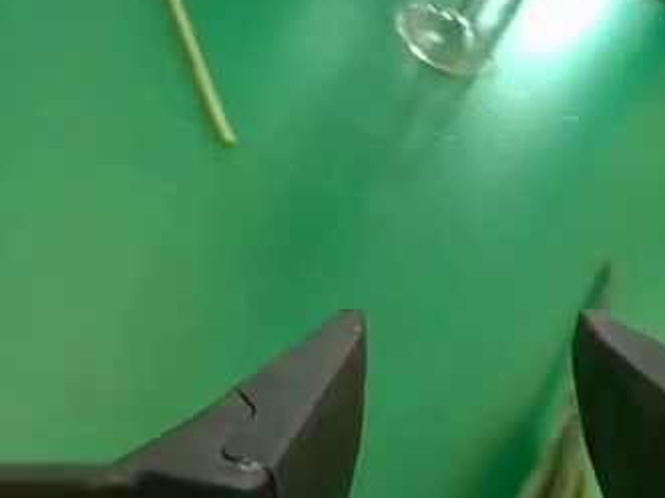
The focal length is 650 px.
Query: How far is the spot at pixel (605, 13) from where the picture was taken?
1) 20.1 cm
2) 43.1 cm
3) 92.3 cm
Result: 2
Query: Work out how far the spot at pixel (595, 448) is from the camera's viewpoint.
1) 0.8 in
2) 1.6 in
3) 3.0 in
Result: 3
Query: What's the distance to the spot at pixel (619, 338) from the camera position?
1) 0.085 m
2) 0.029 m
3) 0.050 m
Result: 1
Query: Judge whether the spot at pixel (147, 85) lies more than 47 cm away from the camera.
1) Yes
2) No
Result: 2
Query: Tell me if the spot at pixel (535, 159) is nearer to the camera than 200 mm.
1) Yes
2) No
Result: 2
